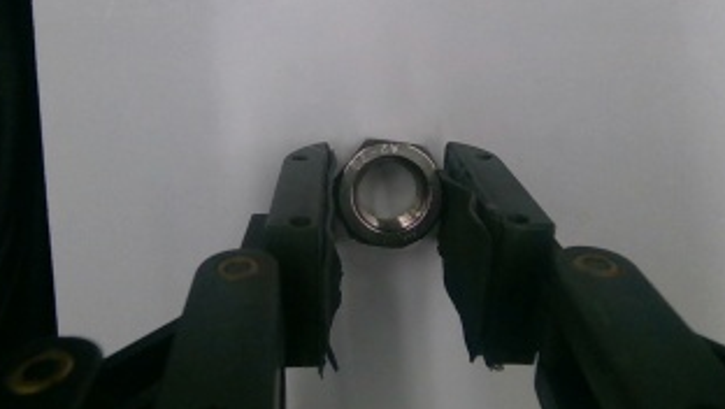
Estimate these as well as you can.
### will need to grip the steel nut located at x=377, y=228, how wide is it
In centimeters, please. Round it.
That'd be about 2 cm.

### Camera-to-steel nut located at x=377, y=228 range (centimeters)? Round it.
9 cm.

